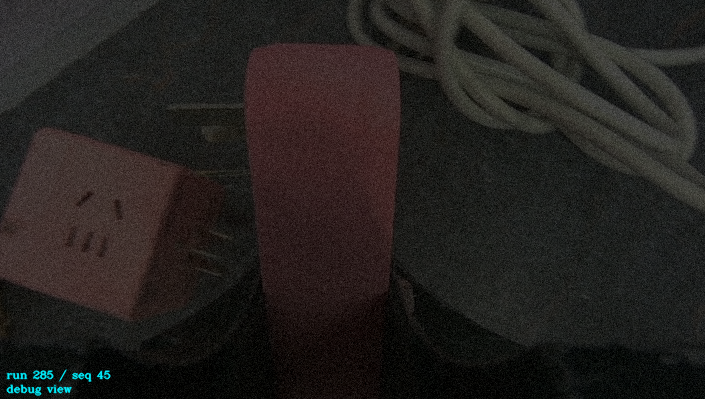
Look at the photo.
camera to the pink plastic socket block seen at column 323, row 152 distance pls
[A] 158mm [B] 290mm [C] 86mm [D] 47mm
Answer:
C
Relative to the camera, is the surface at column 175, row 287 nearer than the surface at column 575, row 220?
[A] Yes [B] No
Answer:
A
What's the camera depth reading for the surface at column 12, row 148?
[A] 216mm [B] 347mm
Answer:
A
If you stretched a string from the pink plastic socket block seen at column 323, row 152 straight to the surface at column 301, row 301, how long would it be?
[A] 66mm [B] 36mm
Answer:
B
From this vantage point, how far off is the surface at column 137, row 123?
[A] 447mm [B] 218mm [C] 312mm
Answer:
B
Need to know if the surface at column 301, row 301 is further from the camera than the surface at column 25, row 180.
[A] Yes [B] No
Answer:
B
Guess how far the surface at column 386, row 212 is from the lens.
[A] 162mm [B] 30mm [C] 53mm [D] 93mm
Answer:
D
